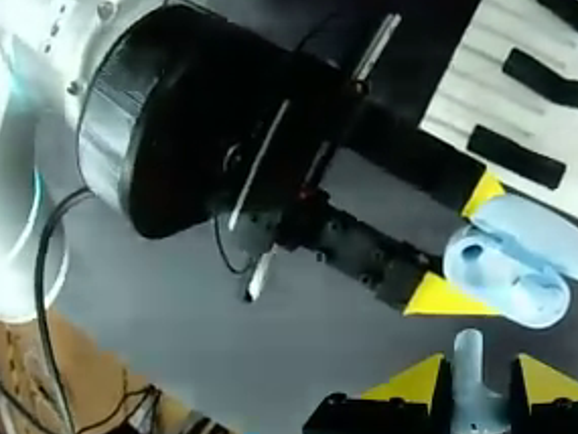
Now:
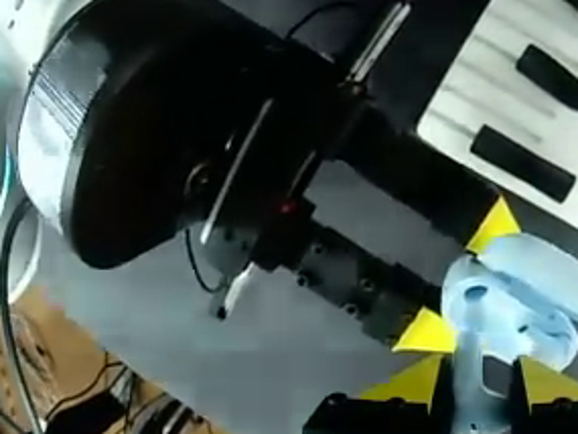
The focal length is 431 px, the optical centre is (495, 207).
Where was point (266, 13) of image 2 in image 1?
[274, 35]
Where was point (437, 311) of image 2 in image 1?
[440, 274]
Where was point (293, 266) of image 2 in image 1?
[311, 246]
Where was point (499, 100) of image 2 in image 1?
[490, 101]
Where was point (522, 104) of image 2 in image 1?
[511, 103]
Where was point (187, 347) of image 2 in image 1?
[210, 357]
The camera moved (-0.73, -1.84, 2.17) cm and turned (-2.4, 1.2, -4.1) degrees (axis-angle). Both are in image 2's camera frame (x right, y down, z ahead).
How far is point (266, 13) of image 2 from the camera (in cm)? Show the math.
In image 1: (274, 35)
Lens distortion: too large to triangulate
Depth ≈ 25.8 cm
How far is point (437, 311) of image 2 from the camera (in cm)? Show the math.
In image 1: (440, 274)
Lens distortion: small
Corrected for the turn = (440, 274) rotated by (2.4, -1.2, 4.1) degrees = (427, 251)
Shift in y = 251 - 311 = -60 px
Pixels from centre = 251 - 207 = 44 px
Depth = (focal length × move down - pixels from centre × move ahead) / shift = (431 × (-1.84) - 44 × 2.17) / (-60) = (-793.04 - 95.48) / (-60) = -888.52 / (-60) = 14.8 cm
